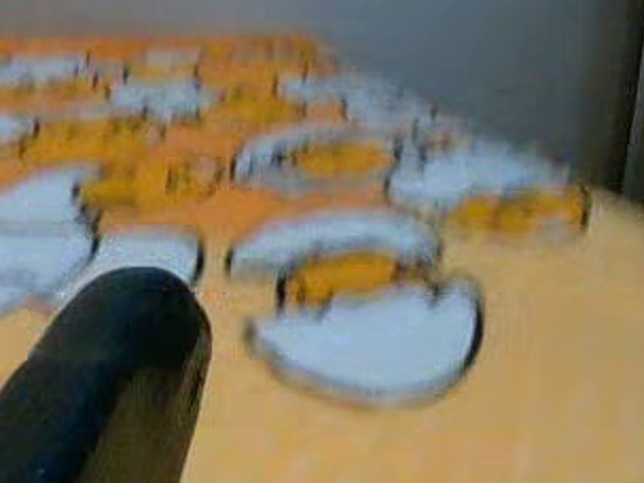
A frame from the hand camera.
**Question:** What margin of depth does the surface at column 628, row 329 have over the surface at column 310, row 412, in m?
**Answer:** The surface at column 628, row 329 sits 0.06 m further back.

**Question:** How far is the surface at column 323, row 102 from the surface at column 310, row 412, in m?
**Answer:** Roughly 0.60 m.

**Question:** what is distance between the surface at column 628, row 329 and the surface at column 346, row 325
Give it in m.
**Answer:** Somewhere around 0.15 m.

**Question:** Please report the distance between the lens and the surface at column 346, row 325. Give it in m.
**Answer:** The surface at column 346, row 325 sits about 0.47 m away.

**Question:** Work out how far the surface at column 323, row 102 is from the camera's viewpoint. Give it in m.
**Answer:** 0.95 m from the camera.

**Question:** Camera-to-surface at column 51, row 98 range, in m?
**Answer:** Around 0.99 m.

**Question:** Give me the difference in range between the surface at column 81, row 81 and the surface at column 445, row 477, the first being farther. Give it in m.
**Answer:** Approximately 0.72 m.

